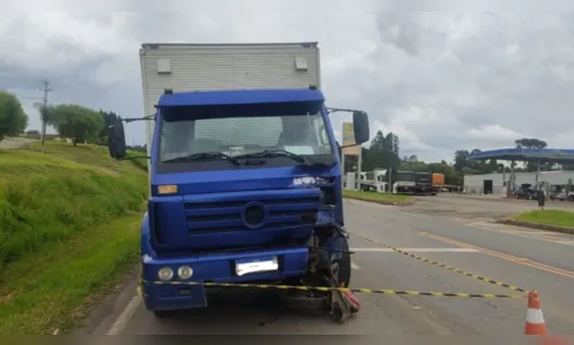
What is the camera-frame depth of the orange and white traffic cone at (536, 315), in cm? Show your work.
Edges: (535, 290), (534, 335)
Real size across the view: about 37.9 cm
Size in pixels = sqrt((535 - 534)^2 + (335 - 290)^2) = 45 px
Focal length: about 560 px
Distance from the camera = focal length * real size / size in pixels = 560 * 37.9 / 45 = 471.6 cm
